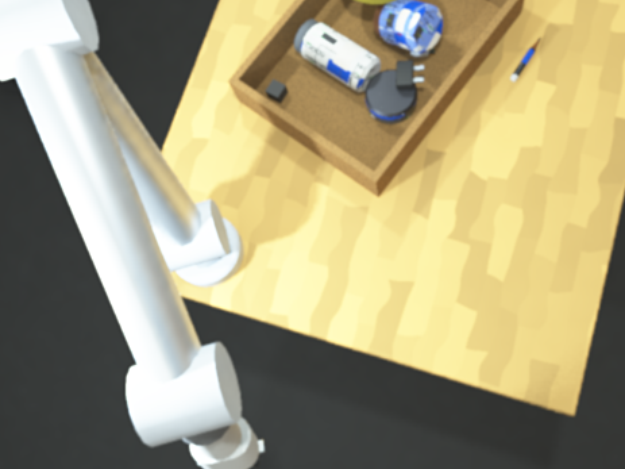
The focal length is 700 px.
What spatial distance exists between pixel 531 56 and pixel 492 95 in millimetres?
91

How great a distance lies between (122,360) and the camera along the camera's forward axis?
2.013 meters

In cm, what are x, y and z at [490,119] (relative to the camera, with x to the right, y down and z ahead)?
(28.9, -18.6, 113.9)

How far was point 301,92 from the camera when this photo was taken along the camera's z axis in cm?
119.8

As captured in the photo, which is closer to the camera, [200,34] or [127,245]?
[127,245]

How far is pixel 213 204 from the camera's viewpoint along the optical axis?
3.447ft

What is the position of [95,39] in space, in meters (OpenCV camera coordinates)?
(-0.216, -0.194, 0.702)

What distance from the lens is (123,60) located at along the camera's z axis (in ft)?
7.455

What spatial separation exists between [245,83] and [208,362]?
0.588 m

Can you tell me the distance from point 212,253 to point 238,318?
0.997m

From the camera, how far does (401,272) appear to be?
1.096m

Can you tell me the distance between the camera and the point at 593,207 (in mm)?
1078

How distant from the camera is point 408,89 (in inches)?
44.60

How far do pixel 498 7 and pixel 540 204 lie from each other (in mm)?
352

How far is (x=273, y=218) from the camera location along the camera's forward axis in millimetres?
1150

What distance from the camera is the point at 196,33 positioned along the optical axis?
7.411 ft

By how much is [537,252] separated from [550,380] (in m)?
0.192

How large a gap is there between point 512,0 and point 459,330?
0.523 metres

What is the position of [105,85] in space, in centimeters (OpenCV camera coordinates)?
(-22.0, -15.8, 75.0)
